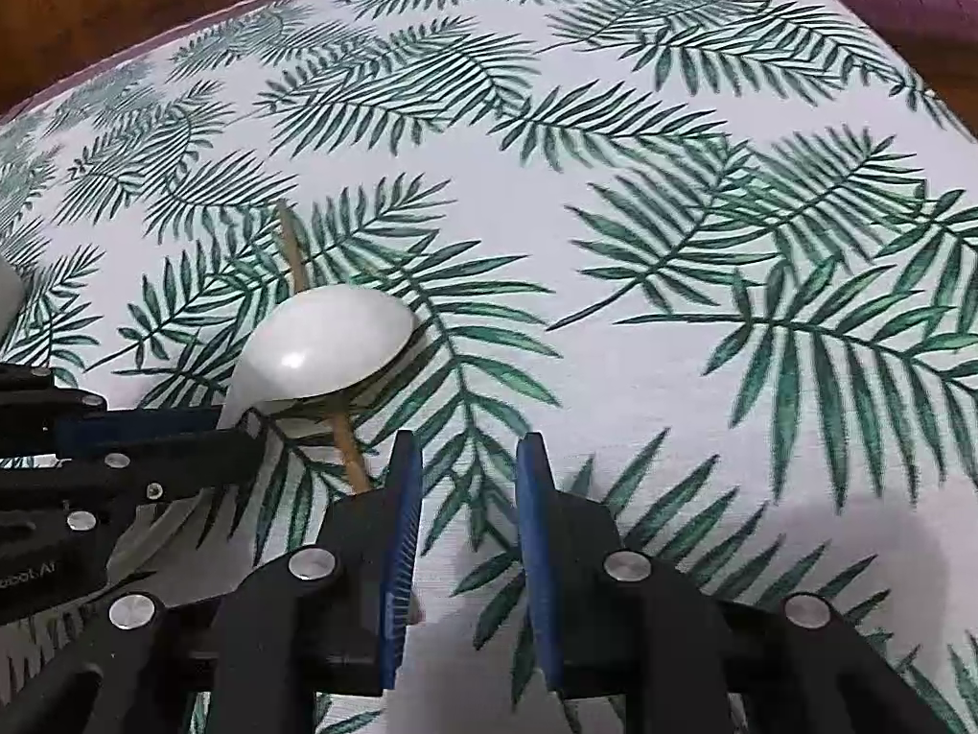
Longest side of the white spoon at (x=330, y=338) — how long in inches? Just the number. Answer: 2.4
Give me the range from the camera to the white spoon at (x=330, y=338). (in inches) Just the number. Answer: 7.0
